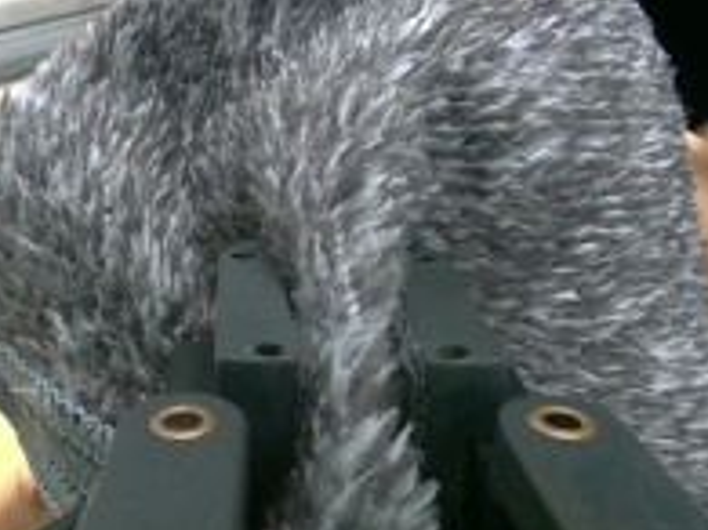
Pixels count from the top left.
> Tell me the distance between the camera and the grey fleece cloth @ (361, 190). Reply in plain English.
Looks like 10.2 centimeters.
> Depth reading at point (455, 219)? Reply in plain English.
Maybe 12.0 centimeters.
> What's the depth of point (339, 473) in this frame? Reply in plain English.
8.2 centimeters, roughly.
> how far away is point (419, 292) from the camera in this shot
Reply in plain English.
Around 10.0 centimeters.
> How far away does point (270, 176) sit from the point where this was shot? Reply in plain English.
Roughly 10.7 centimeters.
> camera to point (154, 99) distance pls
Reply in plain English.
It's roughly 12.4 centimeters from the lens.
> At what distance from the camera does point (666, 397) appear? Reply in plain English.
Roughly 12.6 centimeters.
